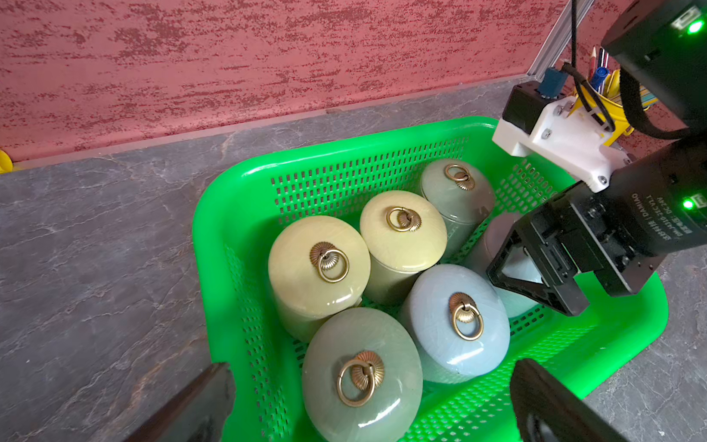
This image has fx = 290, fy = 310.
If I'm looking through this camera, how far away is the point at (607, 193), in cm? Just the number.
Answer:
18.4
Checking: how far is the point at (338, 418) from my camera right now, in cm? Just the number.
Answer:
17.9
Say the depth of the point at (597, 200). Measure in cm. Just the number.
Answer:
18.6
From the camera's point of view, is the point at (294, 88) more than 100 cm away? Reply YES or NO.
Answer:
NO
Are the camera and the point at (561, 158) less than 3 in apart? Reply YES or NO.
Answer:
NO
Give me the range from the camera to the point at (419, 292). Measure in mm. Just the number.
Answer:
230
